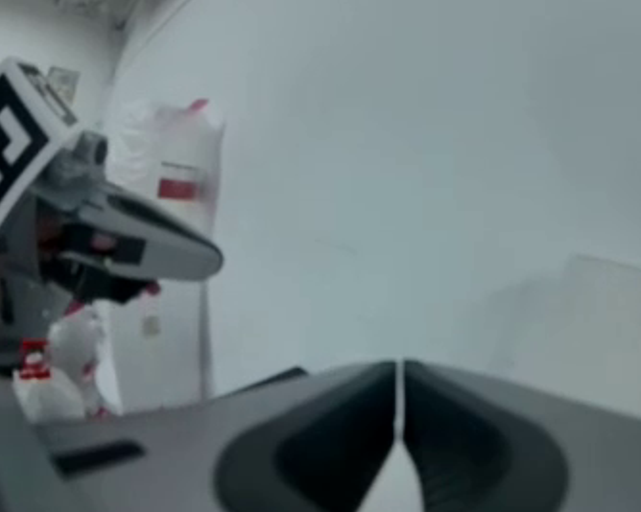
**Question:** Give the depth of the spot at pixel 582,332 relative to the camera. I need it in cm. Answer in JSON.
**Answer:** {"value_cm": 19.8}

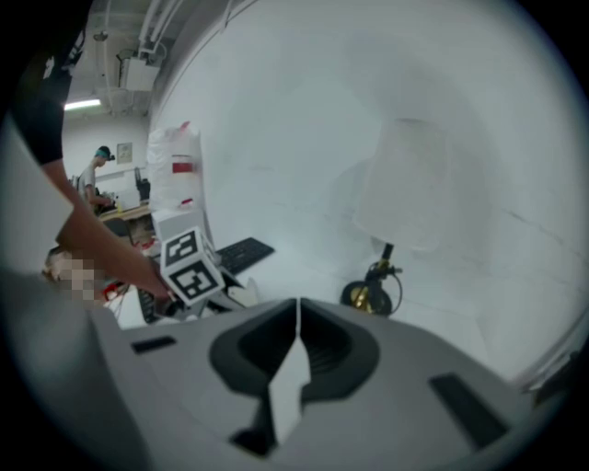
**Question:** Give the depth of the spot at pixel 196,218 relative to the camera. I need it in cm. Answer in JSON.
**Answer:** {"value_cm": 71.7}

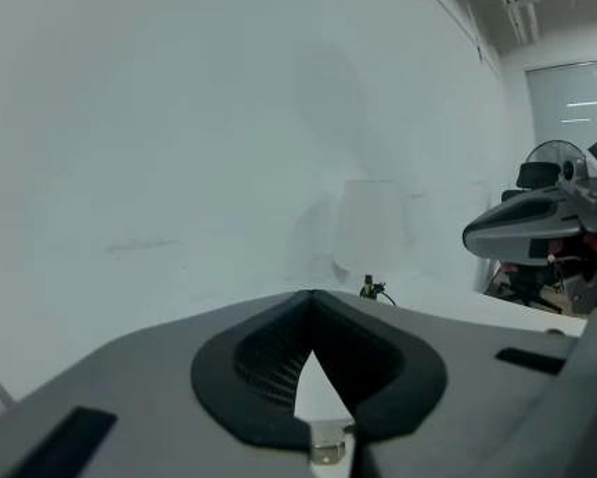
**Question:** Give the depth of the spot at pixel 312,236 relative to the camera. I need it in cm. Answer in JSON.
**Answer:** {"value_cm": 47.2}

